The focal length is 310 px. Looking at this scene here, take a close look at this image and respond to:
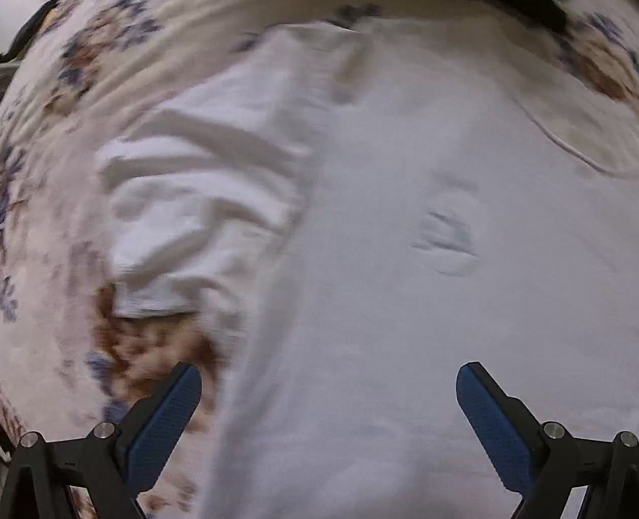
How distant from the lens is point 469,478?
0.148 metres

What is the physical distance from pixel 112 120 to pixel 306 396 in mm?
302

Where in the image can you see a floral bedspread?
(36, 172)

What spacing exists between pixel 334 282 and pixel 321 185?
0.202ft

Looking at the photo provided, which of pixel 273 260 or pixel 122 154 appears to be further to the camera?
pixel 122 154

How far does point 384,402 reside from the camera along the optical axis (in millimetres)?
166

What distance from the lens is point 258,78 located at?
0.688ft

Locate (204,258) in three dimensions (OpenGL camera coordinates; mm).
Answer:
(-75, 1, -194)

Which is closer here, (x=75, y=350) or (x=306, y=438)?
(x=306, y=438)

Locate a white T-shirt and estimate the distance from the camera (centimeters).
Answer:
[426,232], 17.7 centimeters

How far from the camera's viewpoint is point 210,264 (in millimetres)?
194

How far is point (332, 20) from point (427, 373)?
0.930 feet

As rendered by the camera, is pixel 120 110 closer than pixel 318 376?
No

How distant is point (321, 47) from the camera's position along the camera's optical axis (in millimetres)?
206

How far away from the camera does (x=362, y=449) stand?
0.535 ft

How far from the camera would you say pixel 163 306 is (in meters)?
0.196

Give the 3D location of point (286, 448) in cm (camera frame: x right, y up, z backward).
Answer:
(-2.2, -12.0, -17.1)

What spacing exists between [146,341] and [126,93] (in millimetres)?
241

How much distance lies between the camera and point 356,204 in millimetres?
186
